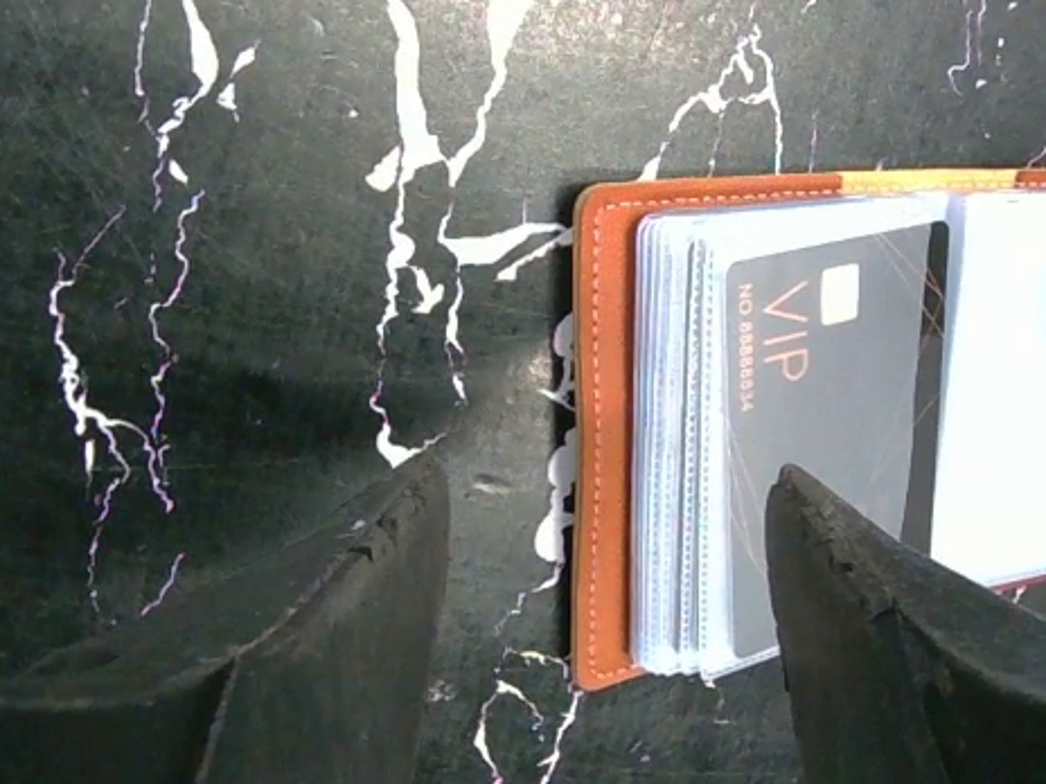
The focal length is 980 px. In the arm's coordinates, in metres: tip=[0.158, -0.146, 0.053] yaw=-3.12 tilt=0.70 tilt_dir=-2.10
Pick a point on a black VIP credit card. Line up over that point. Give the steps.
Black VIP credit card: pixel (837, 309)
Where the gripper would land: (519, 402)
Offset right in the image: about 0.059 m
Offset up in the image: about 0.016 m
Image right, in the arm's axes = (cos(yaw), sin(yaw)) = (cos(-3.12), sin(-3.12)) = (-1.000, -0.022)
Image up, in the arm's axes = (-sin(yaw), cos(yaw)) = (0.022, -1.000)
Move = offset right * image right + offset up * image up = 0.059 * (-1.000, -0.022) + 0.016 * (0.022, -1.000) = (-0.059, -0.017) m
New position = tip + move = (0.158, -0.146) + (-0.059, -0.017) = (0.099, -0.163) m
Length of the move = sqrt((-0.059)^2 + (-0.017)^2) = 0.061 m
Lined up to begin with (within 0.02 m)? 0.061 >= 0.02, so no
